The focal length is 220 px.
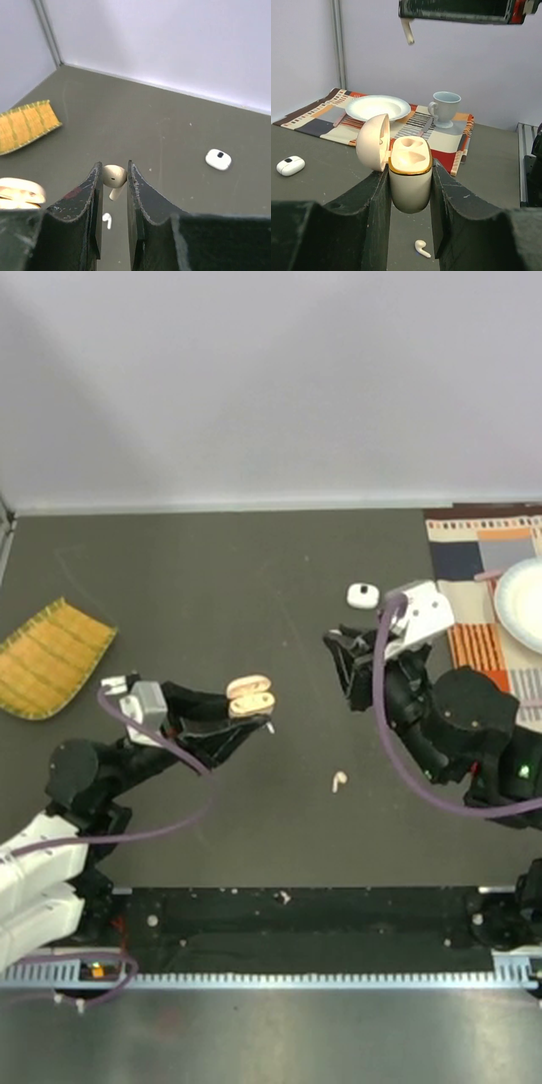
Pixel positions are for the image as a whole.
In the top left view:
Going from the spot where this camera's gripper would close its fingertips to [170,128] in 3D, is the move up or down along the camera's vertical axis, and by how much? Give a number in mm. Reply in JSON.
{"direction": "up", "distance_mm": 42}

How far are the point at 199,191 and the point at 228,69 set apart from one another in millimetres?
354

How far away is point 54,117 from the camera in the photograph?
0.637 meters

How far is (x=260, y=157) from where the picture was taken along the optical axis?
1.786 ft

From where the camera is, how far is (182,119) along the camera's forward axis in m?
0.641

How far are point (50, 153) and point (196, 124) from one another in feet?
1.334

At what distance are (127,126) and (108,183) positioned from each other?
49.1cm

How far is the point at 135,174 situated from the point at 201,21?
1.877 ft

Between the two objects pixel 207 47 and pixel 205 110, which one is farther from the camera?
pixel 205 110

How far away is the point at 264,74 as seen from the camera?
59.3 centimetres

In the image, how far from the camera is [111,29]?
0.700 m

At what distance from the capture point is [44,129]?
0.608 metres

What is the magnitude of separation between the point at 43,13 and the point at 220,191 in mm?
796

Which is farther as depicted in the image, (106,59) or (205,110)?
(106,59)

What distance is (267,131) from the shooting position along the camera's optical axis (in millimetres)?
596

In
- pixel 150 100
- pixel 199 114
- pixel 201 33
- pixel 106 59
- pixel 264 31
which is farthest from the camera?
pixel 106 59

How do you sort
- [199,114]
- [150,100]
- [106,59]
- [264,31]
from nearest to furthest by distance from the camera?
[264,31] < [199,114] < [150,100] < [106,59]

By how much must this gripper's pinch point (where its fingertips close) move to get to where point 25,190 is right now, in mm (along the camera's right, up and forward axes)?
(-92, -31, 54)

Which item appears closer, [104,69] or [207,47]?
[207,47]

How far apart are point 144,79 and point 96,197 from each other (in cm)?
72.2

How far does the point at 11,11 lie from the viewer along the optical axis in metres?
0.668

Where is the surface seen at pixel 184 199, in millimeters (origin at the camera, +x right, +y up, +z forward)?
(106, -138, 482)

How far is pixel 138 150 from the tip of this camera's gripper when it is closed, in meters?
0.429

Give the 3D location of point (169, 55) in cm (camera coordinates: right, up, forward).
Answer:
(10.2, 24.3, 67.5)

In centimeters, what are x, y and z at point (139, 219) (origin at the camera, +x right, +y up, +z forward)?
(0.1, -2.5, 6.6)

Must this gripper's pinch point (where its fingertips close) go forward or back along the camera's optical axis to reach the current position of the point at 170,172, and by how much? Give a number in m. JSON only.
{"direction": "forward", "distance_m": 0.380}

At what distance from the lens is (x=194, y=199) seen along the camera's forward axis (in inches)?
19.00
